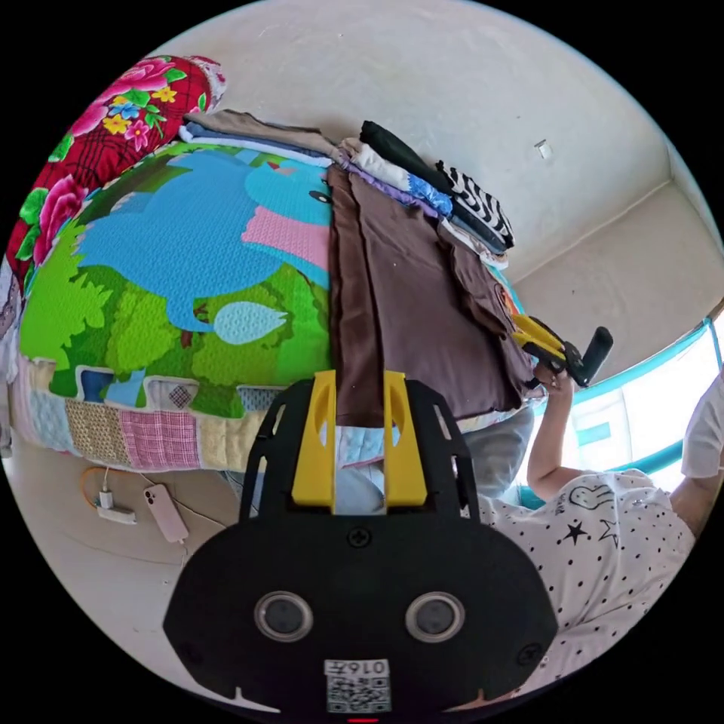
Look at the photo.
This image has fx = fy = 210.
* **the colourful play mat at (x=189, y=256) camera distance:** 16.3 centimeters
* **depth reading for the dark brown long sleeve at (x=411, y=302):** 33.2 centimeters
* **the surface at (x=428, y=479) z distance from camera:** 6.5 centimeters
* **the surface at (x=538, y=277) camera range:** 148.2 centimeters
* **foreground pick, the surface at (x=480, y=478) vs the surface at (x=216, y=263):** the surface at (x=216, y=263)
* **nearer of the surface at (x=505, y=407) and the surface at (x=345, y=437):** the surface at (x=345, y=437)
